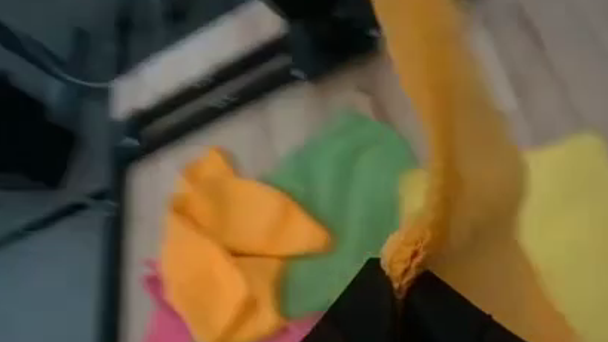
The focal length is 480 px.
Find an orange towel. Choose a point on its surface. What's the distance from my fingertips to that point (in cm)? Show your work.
Where the fingertips would meet: at (399, 287), depth ≈ 11.0 cm
Orange towel: at (238, 227), depth ≈ 52.7 cm
Forward = object depth − fingertip depth = 52.7 − 11.0 = 41.7 cm
Right of the fingertips ≈ -13.9 cm
Down from the fingertips ≈ 0.7 cm
Distance = √(forward² + right² + down²) = √(41.7² + (-13.9)² + 0.7²) = 44.0 cm
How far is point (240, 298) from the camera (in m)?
0.461
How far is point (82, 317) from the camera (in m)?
1.777
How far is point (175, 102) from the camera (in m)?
0.704
